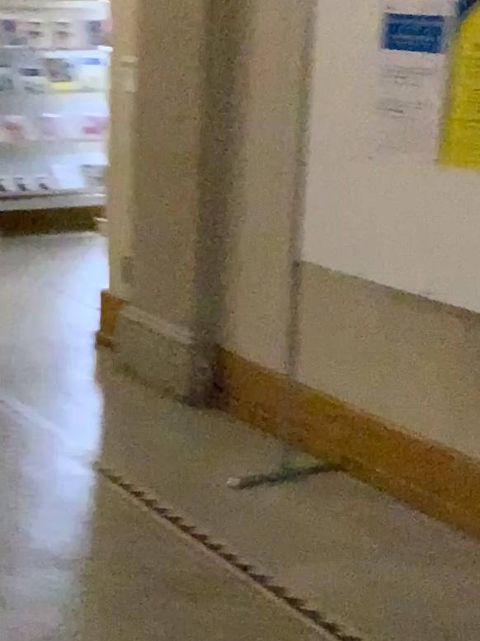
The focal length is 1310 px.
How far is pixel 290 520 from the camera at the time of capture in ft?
13.1

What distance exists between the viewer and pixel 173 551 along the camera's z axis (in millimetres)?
3721

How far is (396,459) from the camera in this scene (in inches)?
164

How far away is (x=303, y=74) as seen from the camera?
13.9 feet

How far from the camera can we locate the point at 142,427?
15.6 ft

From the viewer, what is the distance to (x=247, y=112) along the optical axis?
15.7ft

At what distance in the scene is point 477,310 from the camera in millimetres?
3457

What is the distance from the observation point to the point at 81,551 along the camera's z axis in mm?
3680

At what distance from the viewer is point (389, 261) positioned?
3.73 m
